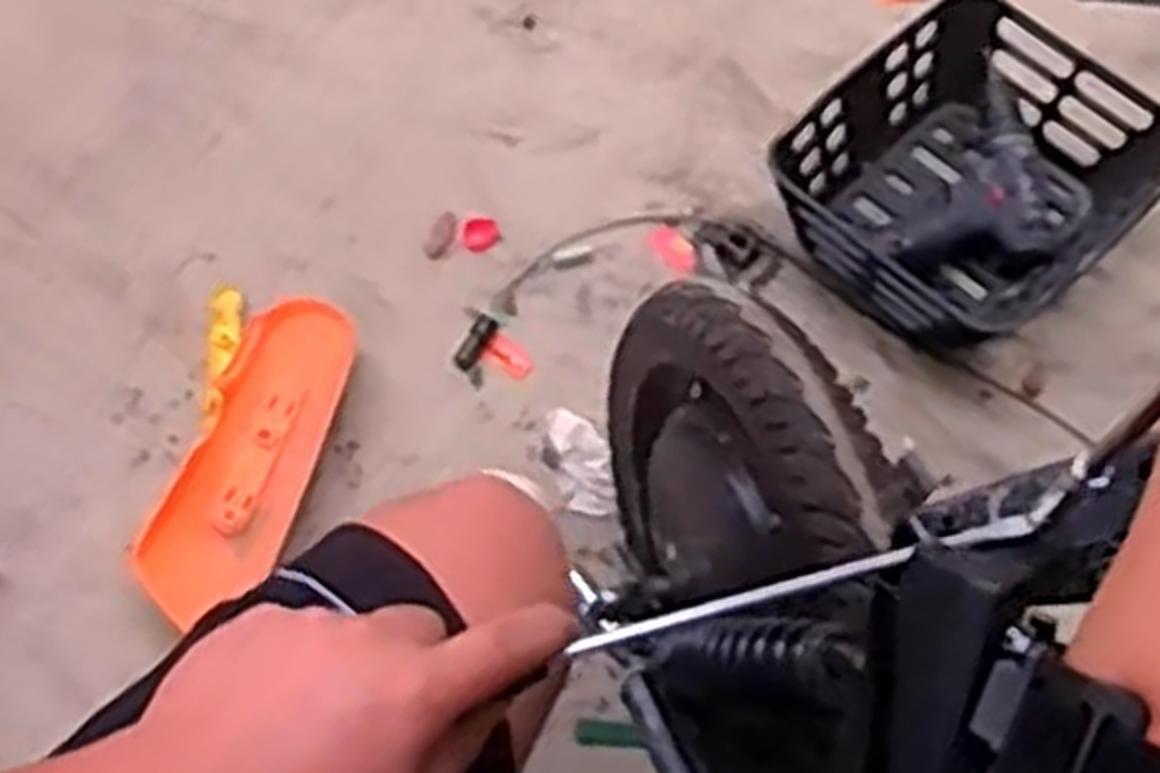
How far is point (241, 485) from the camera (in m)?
1.23
